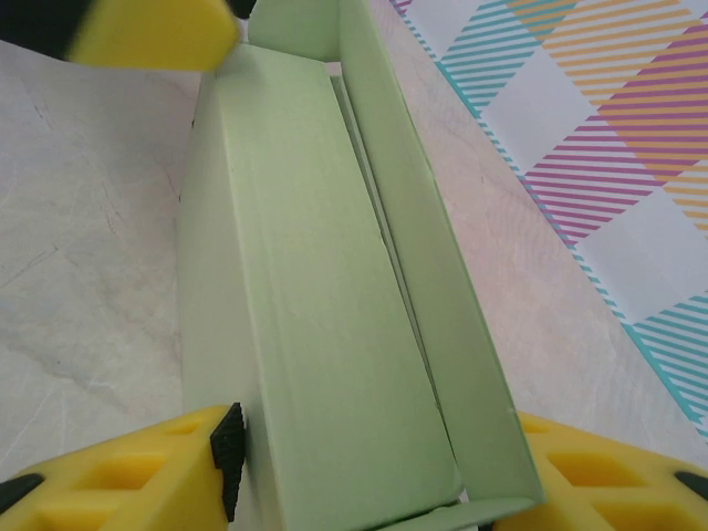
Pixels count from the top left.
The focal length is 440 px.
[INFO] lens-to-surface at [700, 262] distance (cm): 34.4
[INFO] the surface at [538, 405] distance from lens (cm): 26.6
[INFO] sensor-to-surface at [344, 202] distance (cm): 11.8
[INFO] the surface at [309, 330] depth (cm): 9.5
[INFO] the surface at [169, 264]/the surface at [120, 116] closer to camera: surface at [169, 264]
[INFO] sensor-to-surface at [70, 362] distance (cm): 16.1
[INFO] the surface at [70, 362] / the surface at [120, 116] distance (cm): 13.9
